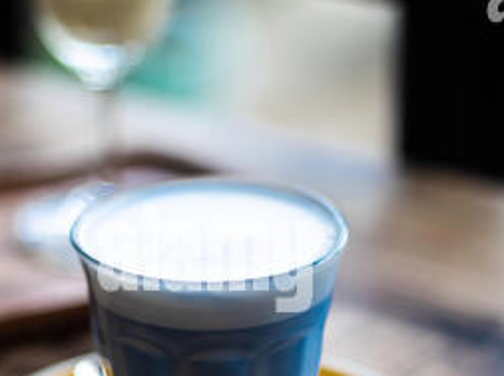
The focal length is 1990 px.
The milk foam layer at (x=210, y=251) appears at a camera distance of 22.4 in.
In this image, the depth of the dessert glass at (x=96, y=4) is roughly 32.3 in.
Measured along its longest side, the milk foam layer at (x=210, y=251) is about 2.9 in.
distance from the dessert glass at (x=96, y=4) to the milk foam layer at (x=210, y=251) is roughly 10.9 in
